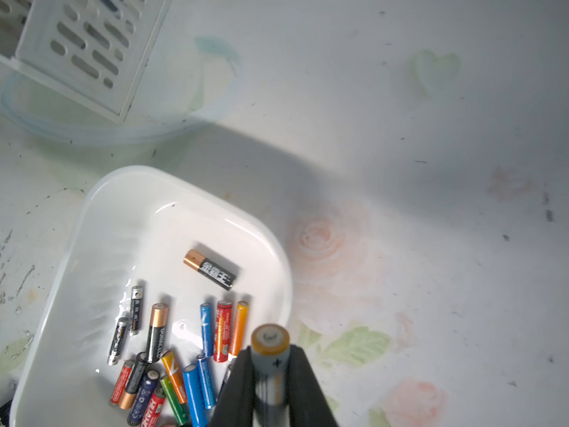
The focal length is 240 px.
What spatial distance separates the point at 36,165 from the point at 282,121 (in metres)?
0.278

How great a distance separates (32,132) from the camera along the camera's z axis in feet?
0.805

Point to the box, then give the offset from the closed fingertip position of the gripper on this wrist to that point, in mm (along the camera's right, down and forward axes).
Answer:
[93, 230], offset (-141, -41, 79)

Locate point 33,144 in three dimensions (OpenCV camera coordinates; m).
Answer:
(-0.282, -0.072, 0.245)

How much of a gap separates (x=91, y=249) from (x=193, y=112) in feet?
0.474

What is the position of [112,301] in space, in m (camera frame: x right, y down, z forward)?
(-0.174, 0.083, 0.225)

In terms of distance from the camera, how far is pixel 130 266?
228mm

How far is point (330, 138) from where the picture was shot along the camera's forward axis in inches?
8.55

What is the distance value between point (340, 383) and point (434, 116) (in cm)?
22.4

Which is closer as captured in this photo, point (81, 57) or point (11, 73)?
point (81, 57)

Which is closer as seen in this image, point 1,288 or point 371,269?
point 371,269

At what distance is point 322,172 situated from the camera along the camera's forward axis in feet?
0.711

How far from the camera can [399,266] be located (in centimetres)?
21.0

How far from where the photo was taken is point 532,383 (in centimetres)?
20.1

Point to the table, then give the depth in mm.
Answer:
[437,184], 209 mm

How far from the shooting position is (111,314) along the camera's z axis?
227 mm

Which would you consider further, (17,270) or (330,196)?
(17,270)

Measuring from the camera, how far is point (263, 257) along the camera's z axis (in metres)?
0.217

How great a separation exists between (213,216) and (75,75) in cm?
14.7
